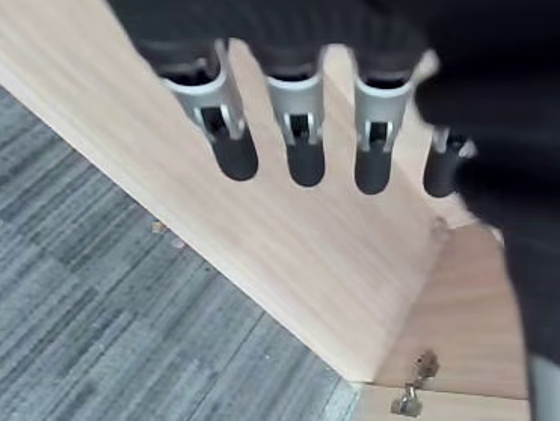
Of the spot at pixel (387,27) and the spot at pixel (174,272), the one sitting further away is the spot at pixel (174,272).
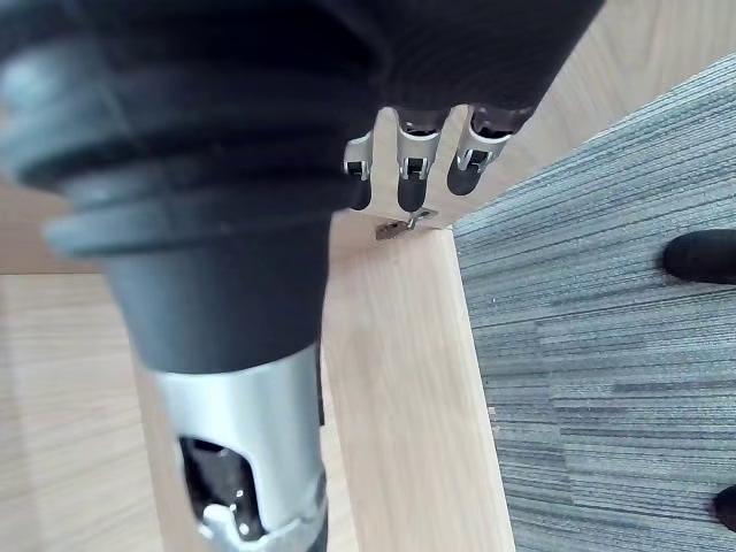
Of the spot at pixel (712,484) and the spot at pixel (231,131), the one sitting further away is the spot at pixel (712,484).
